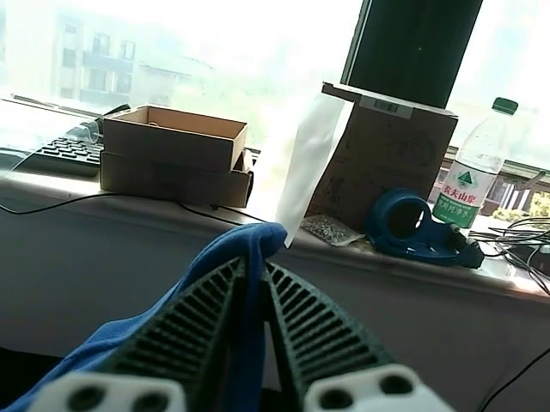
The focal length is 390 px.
Input: What's the z-distance of point (x=320, y=320) from the camera?
[A] 4 in
[B] 2 in
[C] 14 in
[D] 7 in
Output: [A]
Input: How much farther away does point (x=240, y=28) sit than the bottle located at (x=472, y=177)?
[A] 8 in
[B] 12 in
Output: [A]
Input: Which one is deeper in the image, point (x=452, y=198) or point (x=413, y=390)?
[A] point (x=413, y=390)
[B] point (x=452, y=198)
Output: [B]
Input: Please tell me the depth of point (x=84, y=282) as seen from the camera.
[A] 21 in
[B] 11 in
Output: [A]
